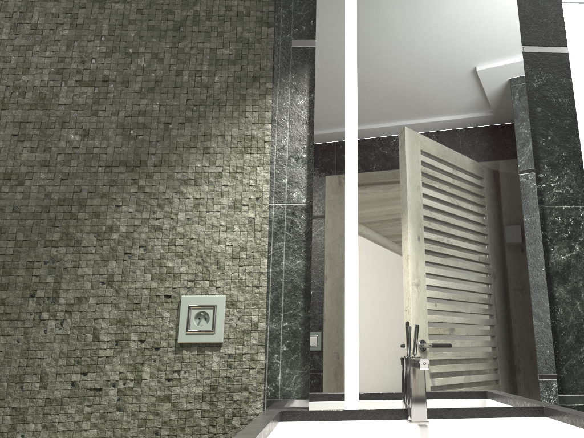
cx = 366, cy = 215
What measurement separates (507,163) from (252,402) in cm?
101

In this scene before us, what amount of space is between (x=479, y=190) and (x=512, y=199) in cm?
10

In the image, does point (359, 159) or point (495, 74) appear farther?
point (495, 74)

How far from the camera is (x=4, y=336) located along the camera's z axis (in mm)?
1354

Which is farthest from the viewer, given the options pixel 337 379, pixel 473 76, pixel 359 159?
pixel 473 76

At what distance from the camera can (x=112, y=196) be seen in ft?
4.83

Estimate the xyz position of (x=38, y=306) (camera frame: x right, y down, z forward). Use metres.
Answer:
(-0.91, 0.25, 1.38)

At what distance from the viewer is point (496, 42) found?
1.64 m

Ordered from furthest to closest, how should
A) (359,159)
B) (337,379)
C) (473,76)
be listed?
1. (473,76)
2. (359,159)
3. (337,379)

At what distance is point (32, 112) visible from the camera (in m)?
1.53

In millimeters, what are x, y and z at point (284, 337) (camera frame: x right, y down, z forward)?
(-232, 345, 1401)

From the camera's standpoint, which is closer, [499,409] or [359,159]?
[499,409]

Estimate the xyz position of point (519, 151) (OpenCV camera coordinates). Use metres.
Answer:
(0.47, -0.20, 1.54)

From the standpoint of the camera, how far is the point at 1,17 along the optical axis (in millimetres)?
1606

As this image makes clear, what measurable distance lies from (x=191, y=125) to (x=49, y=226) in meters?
0.50

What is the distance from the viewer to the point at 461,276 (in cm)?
143

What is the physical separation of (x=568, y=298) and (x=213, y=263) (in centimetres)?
105

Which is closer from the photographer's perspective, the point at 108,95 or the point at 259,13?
the point at 108,95

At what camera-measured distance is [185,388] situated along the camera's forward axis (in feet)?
4.43

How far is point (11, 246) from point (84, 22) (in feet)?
2.45

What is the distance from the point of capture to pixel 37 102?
154 cm

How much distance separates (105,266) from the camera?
1419mm

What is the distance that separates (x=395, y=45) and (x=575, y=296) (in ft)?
3.15
